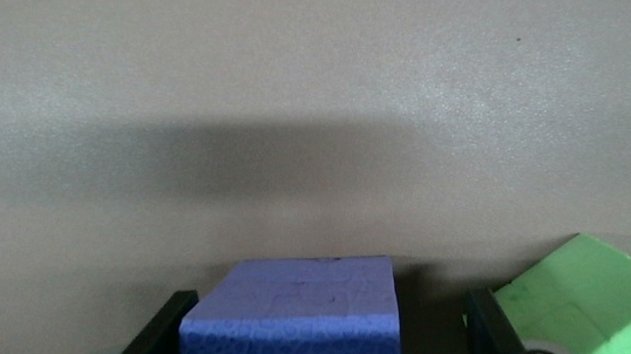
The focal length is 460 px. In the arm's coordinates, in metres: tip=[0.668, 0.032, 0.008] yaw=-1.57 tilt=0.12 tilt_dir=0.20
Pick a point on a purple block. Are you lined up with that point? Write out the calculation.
Purple block: at (289, 334)
Spot straight below the gripper: (334, 295)
Error right in the picture ~ -0.008 m
Error up in the picture ~ 0.008 m, ignoring height (the point only appears below the landing spot because of the viewpoint)
Picture right, in the arm's axes = (cos(yaw), sin(yaw)) = (cos(-1.57), sin(-1.57)) = (0.001, -1.000)
Picture up, in the arm's axes = (-sin(yaw), cos(yaw)) = (1.000, 0.001)
Move = error right * picture right + error up * picture up = -0.008 * (0.001, -1.000) + 0.008 * (1.000, 0.001) = (0.008, 0.008) m
Goal = tip + move = (0.668, 0.032) + (0.008, 0.008) = (0.676, 0.040) m
Length of the move = sqrt(0.008**2 + 0.008**2) = 0.011 m
Lined up (within 0.02 m)? 0.011 < 0.02, so yes
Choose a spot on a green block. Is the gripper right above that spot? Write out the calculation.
Green block: at (589, 299)
Spot straight below the gripper: (334, 295)
Error right in the picture ~ 0.079 m
Error up in the picture ~ 0.007 m
Picture right, in the arm's axes = (cos(yaw), sin(yaw)) = (cos(-1.57), sin(-1.57)) = (0.001, -1.000)
Picture up, in the arm's axes = (-sin(yaw), cos(yaw)) = (1.000, 0.001)
Move = error right * picture right + error up * picture up = 0.079 * (0.001, -1.000) + 0.007 * (1.000, 0.001) = (0.007, -0.079) m
Goal = tip + move = (0.668, 0.032) + (0.007, -0.079) = (0.675, -0.047) m
Length of the move = sqrt(0.007**2 + (-0.079)**2) = 0.079 m
Lined up (within 0.02 m)? 0.079 >= 0.02, so no
